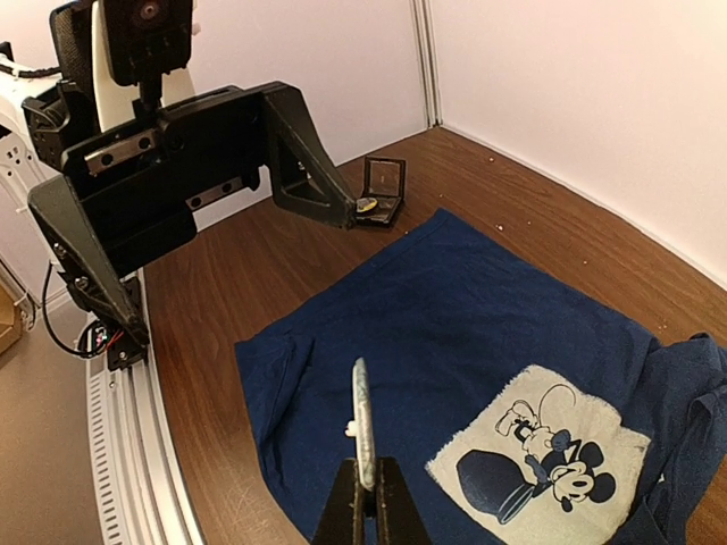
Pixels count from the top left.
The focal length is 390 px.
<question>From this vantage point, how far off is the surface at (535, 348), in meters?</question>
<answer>about 0.395 m</answer>
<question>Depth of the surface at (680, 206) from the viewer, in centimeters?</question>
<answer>about 43.8 cm</answer>
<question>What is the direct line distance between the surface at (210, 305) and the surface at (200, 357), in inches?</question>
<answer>about 3.6 in</answer>
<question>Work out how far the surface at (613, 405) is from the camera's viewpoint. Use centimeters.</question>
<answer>about 30.9 cm</answer>
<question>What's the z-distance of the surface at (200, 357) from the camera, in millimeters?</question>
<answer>about 465 mm</answer>
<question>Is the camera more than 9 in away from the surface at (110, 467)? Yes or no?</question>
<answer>yes</answer>
